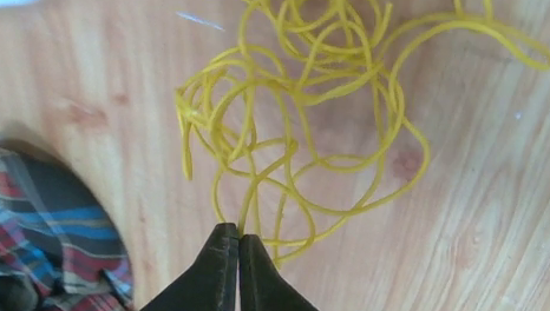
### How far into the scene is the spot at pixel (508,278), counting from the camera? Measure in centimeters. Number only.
21.8

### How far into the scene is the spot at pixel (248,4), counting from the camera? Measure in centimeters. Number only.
20.4

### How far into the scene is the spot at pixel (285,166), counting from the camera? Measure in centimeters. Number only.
22.9

